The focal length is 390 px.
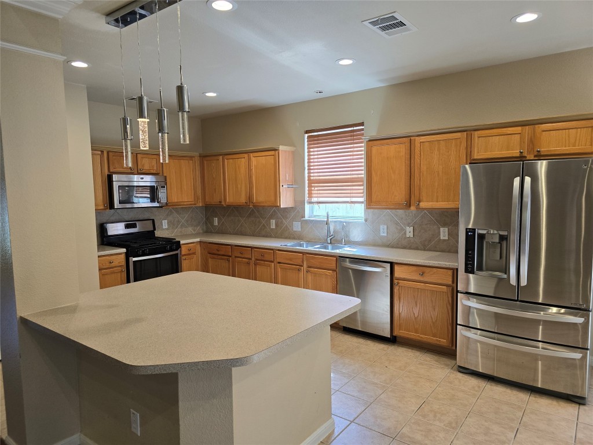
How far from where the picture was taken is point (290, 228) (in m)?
5.16

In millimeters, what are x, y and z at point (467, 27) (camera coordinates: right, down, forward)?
(1155, -1319, 2637)

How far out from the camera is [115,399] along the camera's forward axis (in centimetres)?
209

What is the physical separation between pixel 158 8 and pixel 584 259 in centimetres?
319

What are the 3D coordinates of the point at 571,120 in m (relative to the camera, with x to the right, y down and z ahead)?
(2.03, -0.75, 2.88)

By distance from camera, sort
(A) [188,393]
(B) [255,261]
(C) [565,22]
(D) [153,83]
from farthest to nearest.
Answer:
(B) [255,261]
(D) [153,83]
(C) [565,22]
(A) [188,393]

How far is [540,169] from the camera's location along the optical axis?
2777 millimetres

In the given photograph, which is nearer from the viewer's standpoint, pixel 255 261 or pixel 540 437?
pixel 540 437

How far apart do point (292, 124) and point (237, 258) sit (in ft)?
6.09

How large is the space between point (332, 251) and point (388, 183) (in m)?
0.91

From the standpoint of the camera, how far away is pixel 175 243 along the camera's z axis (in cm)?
490

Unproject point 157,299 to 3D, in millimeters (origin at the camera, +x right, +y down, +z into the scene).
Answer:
(-861, 476, 2418)

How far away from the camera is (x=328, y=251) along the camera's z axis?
4.16m

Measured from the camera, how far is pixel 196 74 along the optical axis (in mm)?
3604

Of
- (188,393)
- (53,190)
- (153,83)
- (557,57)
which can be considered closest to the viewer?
(188,393)

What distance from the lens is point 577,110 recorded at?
316 cm

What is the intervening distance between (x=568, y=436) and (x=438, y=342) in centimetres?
120

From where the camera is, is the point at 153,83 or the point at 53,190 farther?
the point at 153,83

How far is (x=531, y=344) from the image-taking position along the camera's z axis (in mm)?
2898

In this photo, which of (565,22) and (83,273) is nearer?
(565,22)

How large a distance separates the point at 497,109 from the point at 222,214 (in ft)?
12.8

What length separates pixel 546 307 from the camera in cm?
283

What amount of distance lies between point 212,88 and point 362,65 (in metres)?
1.62
